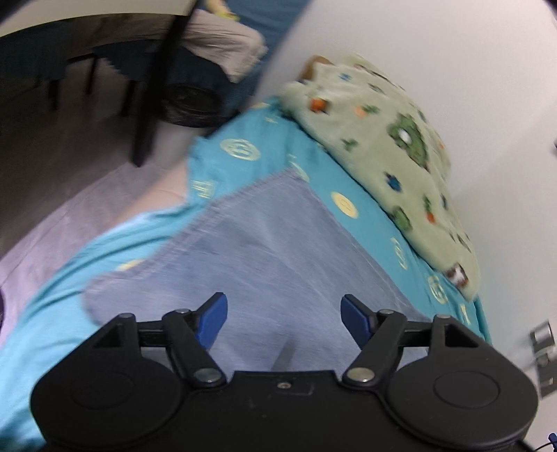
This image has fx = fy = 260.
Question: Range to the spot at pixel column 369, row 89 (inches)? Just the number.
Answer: 28.4

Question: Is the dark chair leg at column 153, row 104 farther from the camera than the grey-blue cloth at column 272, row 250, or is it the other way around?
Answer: dark chair leg

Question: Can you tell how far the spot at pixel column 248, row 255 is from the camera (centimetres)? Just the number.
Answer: 30.1

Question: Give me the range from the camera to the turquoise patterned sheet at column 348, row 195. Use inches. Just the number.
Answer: 23.6

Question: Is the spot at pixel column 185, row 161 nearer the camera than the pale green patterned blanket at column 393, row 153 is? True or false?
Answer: True

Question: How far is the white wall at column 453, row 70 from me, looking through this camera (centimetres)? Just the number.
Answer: 85.2

